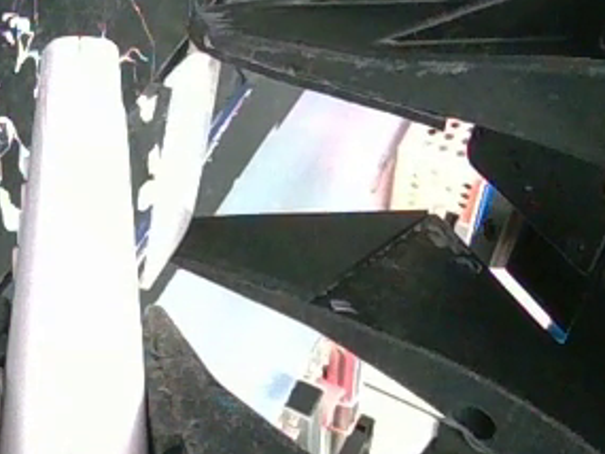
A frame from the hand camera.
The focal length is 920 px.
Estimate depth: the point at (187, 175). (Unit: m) 0.193 m
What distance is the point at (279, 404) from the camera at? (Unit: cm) 84.2 cm
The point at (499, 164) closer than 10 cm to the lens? no
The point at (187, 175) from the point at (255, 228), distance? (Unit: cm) 4.0 cm
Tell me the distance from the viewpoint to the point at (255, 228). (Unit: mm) 229 mm
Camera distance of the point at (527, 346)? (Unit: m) 0.215 m
